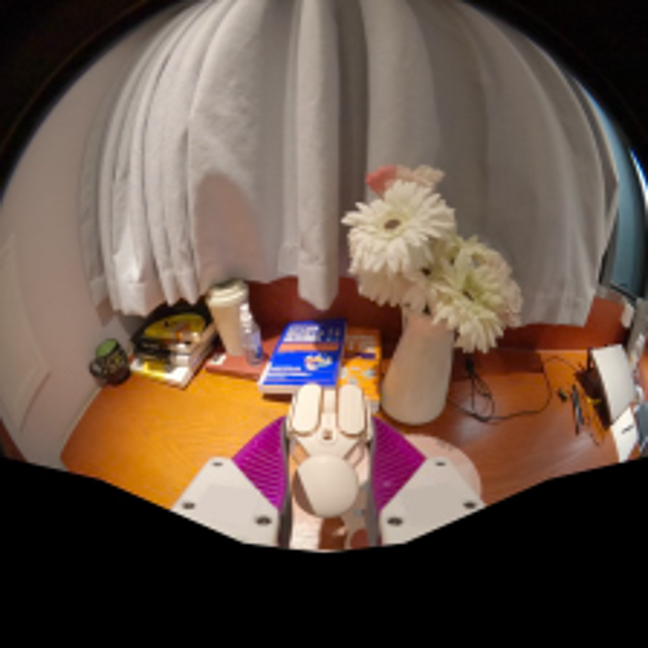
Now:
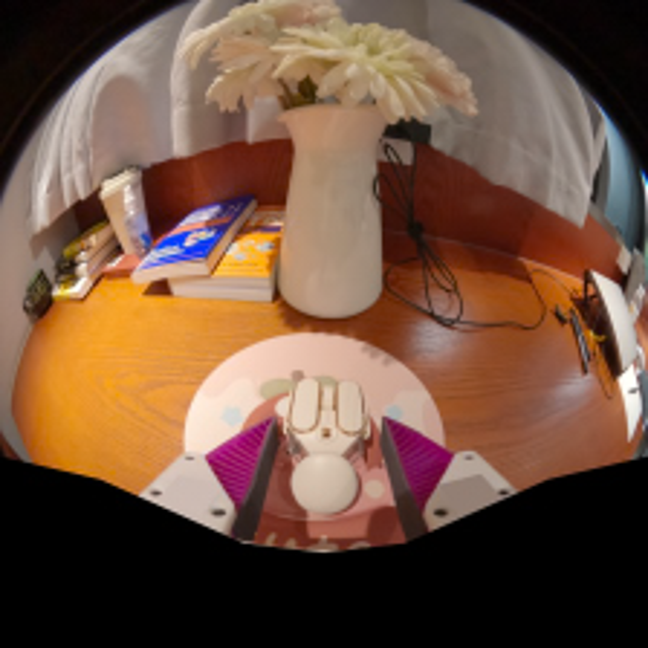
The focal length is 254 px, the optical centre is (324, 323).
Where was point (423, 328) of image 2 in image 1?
[468, 425]
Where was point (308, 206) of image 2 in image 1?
[413, 364]
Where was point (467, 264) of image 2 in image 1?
[497, 369]
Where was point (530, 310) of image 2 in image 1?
[540, 398]
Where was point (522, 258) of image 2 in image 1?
[538, 350]
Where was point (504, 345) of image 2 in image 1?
[518, 428]
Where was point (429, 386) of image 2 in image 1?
[473, 460]
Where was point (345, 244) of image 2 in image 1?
[432, 384]
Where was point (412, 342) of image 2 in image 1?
[463, 435]
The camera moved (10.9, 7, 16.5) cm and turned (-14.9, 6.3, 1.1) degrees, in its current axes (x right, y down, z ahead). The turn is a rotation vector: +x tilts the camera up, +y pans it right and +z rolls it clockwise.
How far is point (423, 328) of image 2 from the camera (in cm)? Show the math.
Same point in image 1: (468, 425)
Lens distortion: too large to triangulate
Estimated depth ≈ 28.1 cm
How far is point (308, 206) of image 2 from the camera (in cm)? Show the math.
Same point in image 1: (413, 364)
Lens distortion: too large to triangulate
Estimated depth ≈ 21.6 cm
